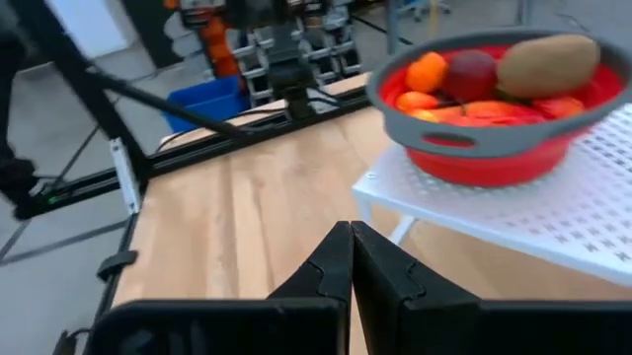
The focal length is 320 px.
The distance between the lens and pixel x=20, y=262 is 2072 mm.
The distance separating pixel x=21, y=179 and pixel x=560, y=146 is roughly 876 mm.
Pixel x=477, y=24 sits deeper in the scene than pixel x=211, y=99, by 779 mm.
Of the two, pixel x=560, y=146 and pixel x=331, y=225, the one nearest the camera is pixel x=560, y=146.
